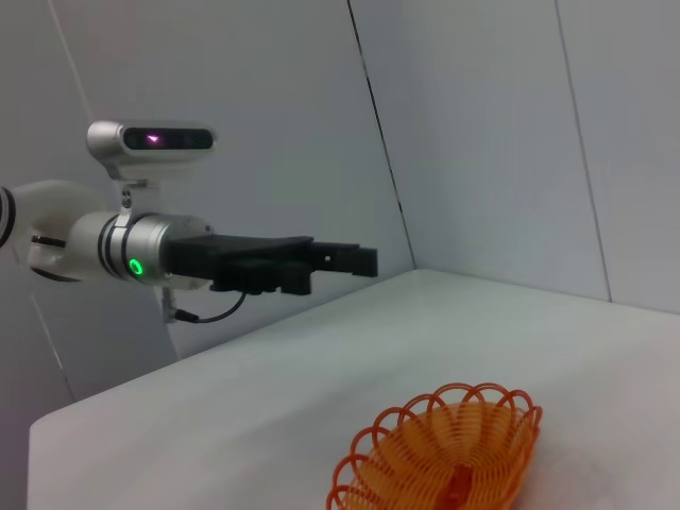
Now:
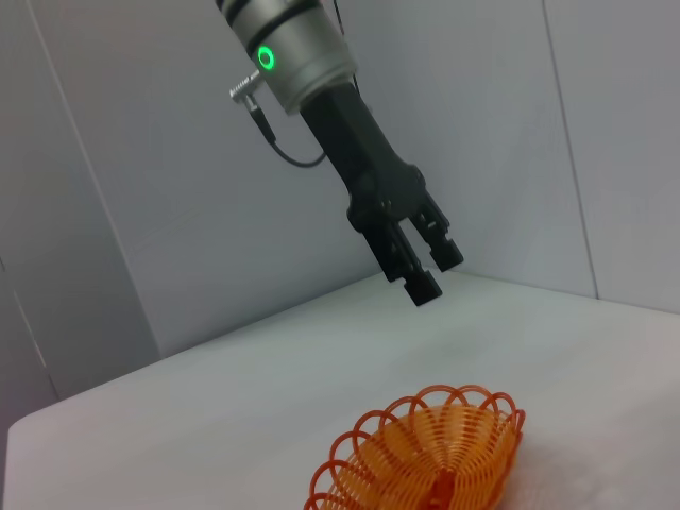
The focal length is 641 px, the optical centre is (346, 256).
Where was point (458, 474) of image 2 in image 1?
[476, 469]
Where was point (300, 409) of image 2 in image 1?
[317, 408]
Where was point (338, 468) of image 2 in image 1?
[359, 462]
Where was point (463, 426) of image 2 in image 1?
[481, 423]
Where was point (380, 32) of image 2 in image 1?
[395, 40]
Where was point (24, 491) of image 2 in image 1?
[48, 486]
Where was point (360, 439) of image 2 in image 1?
[380, 435]
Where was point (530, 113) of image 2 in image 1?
[544, 119]
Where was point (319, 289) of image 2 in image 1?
[333, 293]
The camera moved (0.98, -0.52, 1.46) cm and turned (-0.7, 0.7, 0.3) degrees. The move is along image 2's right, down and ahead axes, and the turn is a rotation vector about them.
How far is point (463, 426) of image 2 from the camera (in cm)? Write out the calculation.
Same point in image 1: (481, 423)
Lens distortion: small
Without the rotation = (481, 423) rotated by (0.7, -0.7, -0.3) degrees = (473, 414)
Shift in y = 414 - 426 = -12 px
Pixels from centre = 414 - 256 = 158 px
Depth = (focal length * move down - pixels from centre * move ahead) / shift = (641 * (-0.52) - 158 * 1.46) / (-12) = (-333.32 - 230.68) / (-12) = -564 / (-12) = 47.0 cm
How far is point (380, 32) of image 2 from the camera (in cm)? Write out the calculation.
Same point in image 1: (395, 40)
Lens distortion: small
Without the rotation = (395, 40) rotated by (0.7, -0.7, -0.3) degrees = (386, 31)
Shift in x = 386 - 380 = 6 px, too small to triangulate
Depth ≈ 89.8 cm
